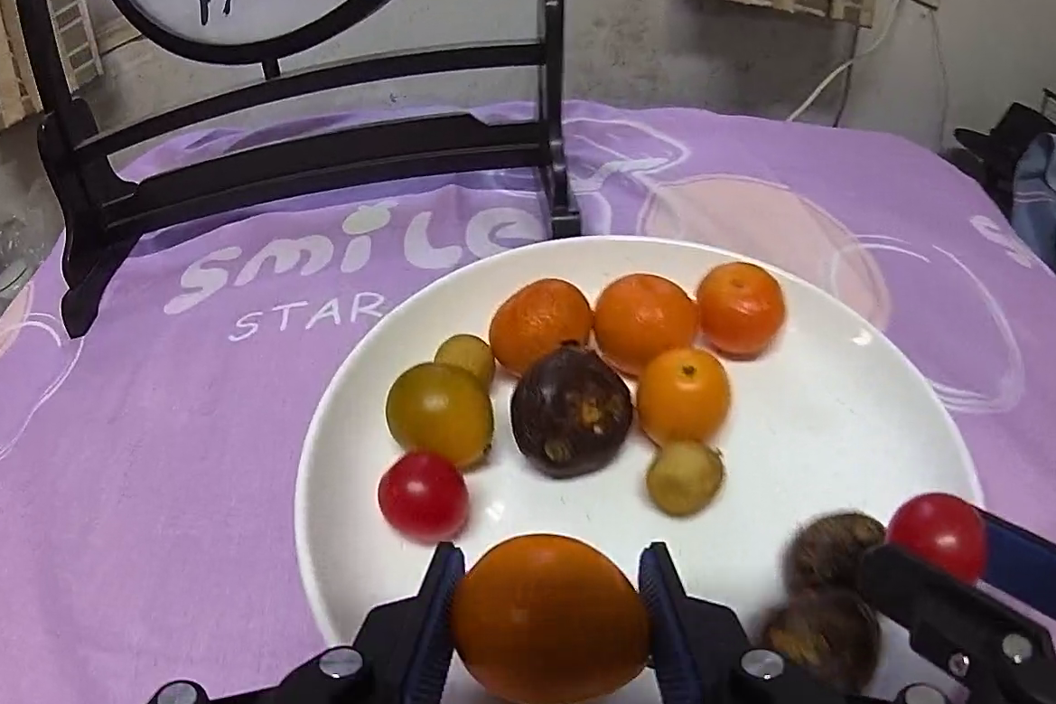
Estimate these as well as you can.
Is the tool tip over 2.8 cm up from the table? Yes
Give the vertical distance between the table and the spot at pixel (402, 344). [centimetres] Measured up from the table, the spot at pixel (402, 344) is at 1.8 cm.
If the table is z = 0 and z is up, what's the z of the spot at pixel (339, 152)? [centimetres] The spot at pixel (339, 152) is 3.6 cm above the table.
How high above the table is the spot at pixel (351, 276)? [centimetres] Relative to the table, the height of the spot at pixel (351, 276) is 0.0 cm.
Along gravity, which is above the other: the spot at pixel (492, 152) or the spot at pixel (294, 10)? The one that's higher is the spot at pixel (294, 10).
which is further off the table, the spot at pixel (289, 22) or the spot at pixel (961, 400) The one that's higher is the spot at pixel (289, 22).
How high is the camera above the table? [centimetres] The lens's height over the table is 17.7 cm.
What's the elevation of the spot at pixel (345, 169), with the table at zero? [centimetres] Relative to the table, the height of the spot at pixel (345, 169) is 2.5 cm.
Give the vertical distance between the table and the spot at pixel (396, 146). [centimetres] The spot at pixel (396, 146) is 3.4 cm above the table.
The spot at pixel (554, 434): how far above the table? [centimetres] Relative to the table, the height of the spot at pixel (554, 434) is 2.3 cm.
